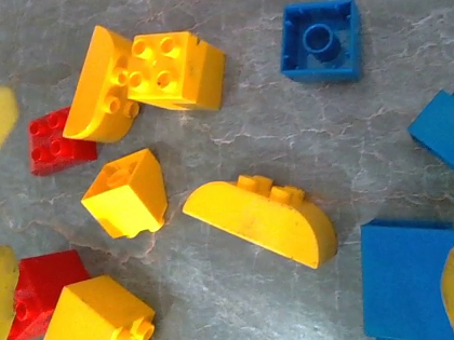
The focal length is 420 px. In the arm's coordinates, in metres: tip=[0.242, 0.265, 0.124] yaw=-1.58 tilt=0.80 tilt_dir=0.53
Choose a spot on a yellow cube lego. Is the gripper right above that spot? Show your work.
Yellow cube lego: at (101, 325)
Where the gripper would land: (332, 235)
Error right in the picture: about -0.109 m
Error up in the picture: about -0.045 m
Picture right, in the arm's axes = (cos(yaw), sin(yaw)) = (cos(-1.58), sin(-1.58)) = (-0.009, -1.000)
Picture up, in the arm's axes = (-sin(yaw), cos(yaw)) = (1.000, -0.009)
Move = error right * picture right + error up * picture up = -0.109 * (-0.009, -1.000) + (-0.045) * (1.000, -0.009) = (-0.044, 0.109) m
Goal = tip + move = (0.242, 0.265) + (-0.044, 0.109) = (0.198, 0.374) m
Distance to move = sqrt((-0.044)^2 + 0.109^2) = 0.118 m
Lined up (within 0.02 m)? 0.118 >= 0.02, so no
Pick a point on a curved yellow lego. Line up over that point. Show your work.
Curved yellow lego: at (269, 215)
Where the gripper would land: (332, 235)
Error right in the picture: about -0.022 m
Error up in the picture: about 0.008 m
Picture right, in the arm's axes = (cos(yaw), sin(yaw)) = (cos(-1.58), sin(-1.58)) = (-0.009, -1.000)
Picture up, in the arm's axes = (-sin(yaw), cos(yaw)) = (1.000, -0.009)
Move = error right * picture right + error up * picture up = -0.022 * (-0.009, -1.000) + 0.008 * (1.000, -0.009) = (0.008, 0.022) m
Goal = tip + move = (0.242, 0.265) + (0.008, 0.022) = (0.250, 0.287) m
Distance to move = sqrt(0.008^2 + 0.022^2) = 0.023 m
Lined up already (within 0.02 m)? 0.023 >= 0.02, so no
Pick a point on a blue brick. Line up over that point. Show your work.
Blue brick: at (403, 252)
Where the gripper would land: (332, 235)
Error right in the picture: about 0.028 m
Error up in the picture: about -0.004 m
Picture right, in the arm's axes = (cos(yaw), sin(yaw)) = (cos(-1.58), sin(-1.58)) = (-0.009, -1.000)
Picture up, in the arm's axes = (-sin(yaw), cos(yaw)) = (1.000, -0.009)
Move = error right * picture right + error up * picture up = 0.028 * (-0.009, -1.000) + (-0.004) * (1.000, -0.009) = (-0.004, -0.028) m
Goal = tip + move = (0.242, 0.265) + (-0.004, -0.028) = (0.238, 0.237) m
Distance to move = sqrt((-0.004)^2 + (-0.028)^2) = 0.028 m
Lined up already (within 0.02 m)? 0.028 >= 0.02, so no
